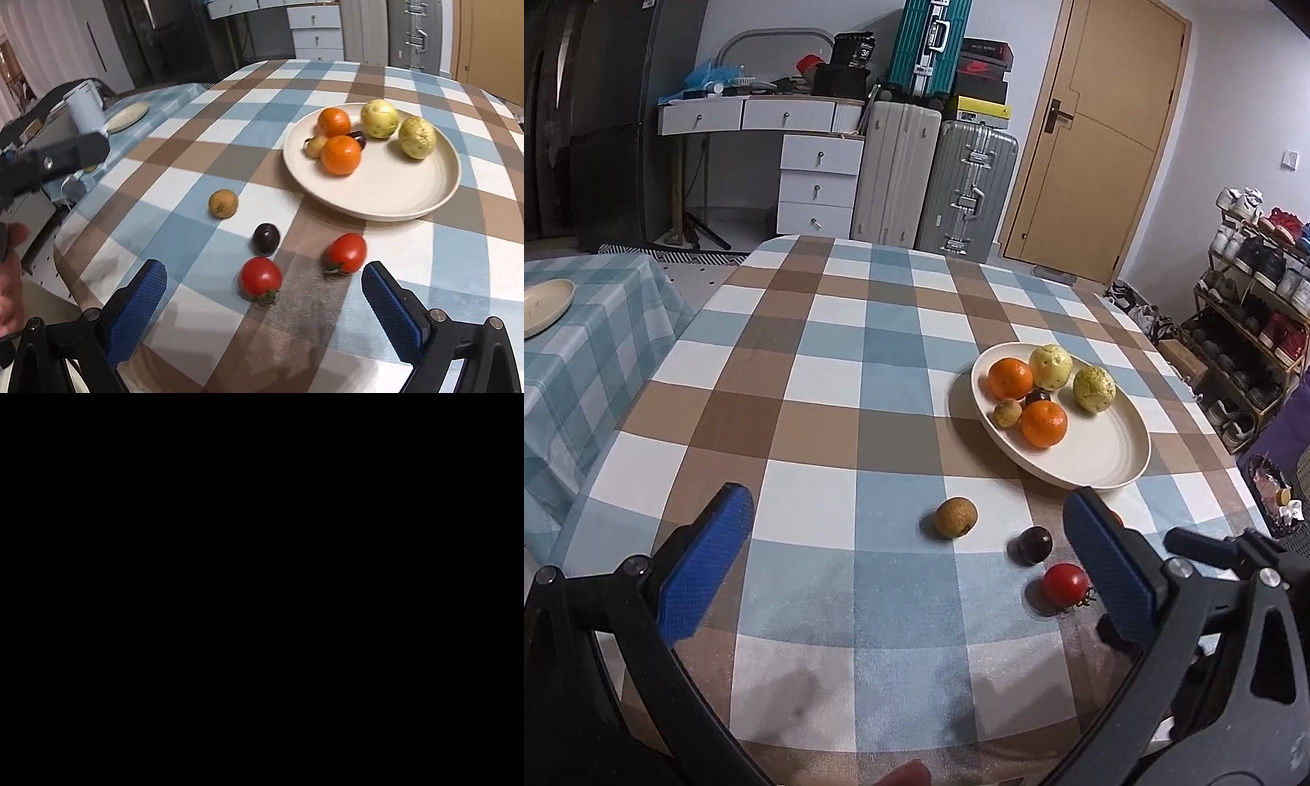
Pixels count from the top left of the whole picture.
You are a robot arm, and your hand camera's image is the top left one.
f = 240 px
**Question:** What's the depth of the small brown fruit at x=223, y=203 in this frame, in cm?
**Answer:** 22.0 centimeters

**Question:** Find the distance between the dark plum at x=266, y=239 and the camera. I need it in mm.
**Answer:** 188 millimeters

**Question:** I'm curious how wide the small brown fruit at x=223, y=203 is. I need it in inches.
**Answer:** 1.2 inches

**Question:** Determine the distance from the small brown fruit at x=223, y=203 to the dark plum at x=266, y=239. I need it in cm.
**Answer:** 5.8 centimeters

